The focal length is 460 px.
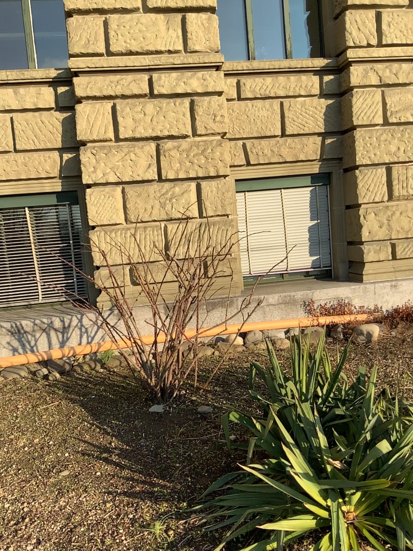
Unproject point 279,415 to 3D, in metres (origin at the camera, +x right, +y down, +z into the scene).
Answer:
(0.41, 0.80, 2.50)

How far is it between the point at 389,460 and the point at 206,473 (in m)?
1.18

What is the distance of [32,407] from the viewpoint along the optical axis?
3.92 m

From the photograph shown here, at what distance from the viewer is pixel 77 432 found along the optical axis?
334 cm

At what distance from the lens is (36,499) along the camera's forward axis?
2549 mm

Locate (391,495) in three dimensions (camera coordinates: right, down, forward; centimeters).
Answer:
(76, 92, 186)

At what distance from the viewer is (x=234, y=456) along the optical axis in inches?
112

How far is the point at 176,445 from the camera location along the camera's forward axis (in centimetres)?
304

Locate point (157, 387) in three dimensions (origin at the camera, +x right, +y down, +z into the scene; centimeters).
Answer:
(-41, 101, 389)

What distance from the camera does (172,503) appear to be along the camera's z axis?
2.42 m

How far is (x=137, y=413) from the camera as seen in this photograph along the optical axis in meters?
3.61

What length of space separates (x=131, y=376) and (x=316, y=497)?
2.75 meters

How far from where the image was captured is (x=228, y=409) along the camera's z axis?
11.6ft

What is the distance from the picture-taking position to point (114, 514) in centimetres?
238
